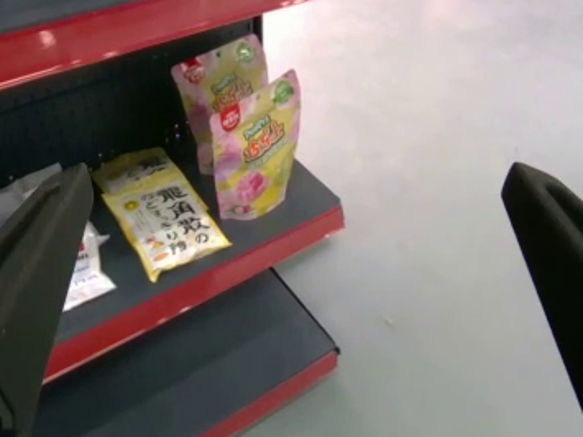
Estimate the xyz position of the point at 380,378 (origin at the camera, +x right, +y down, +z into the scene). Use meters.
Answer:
(0.193, 0.353, 1.226)

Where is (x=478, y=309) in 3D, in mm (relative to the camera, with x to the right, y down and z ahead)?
(448, 220, 1354)

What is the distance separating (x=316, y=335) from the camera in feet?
3.852

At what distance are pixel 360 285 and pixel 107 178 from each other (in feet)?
2.457

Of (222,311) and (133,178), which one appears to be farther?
(222,311)

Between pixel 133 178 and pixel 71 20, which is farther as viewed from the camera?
pixel 133 178

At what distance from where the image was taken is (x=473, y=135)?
182.2 centimetres

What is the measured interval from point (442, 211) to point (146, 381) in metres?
0.936

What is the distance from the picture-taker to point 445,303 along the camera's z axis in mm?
1363

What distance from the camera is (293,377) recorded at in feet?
3.682

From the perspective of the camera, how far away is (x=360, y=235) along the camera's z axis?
150.5cm

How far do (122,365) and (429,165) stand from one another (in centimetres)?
108.8

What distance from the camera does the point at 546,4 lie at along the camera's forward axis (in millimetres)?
2474

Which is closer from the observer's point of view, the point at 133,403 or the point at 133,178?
the point at 133,178

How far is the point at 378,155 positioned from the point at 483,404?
82.1 cm

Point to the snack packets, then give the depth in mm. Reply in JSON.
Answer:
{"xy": [160, 211], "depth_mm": 823}

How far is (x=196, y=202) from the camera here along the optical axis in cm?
84.7

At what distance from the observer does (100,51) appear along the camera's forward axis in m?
0.437
